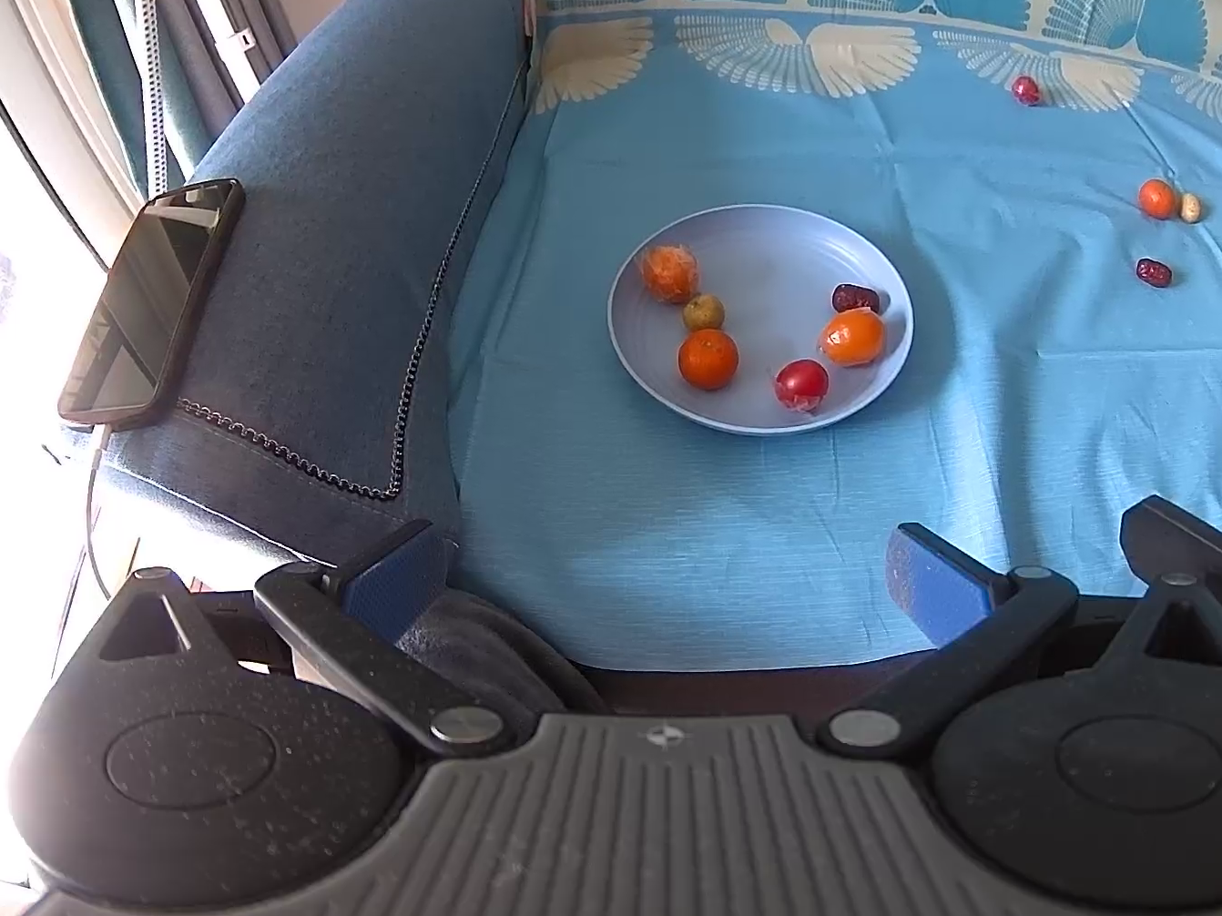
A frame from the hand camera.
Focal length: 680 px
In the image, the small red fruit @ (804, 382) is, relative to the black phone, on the right.
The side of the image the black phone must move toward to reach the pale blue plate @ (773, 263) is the right.
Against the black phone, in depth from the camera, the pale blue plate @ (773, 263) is farther.
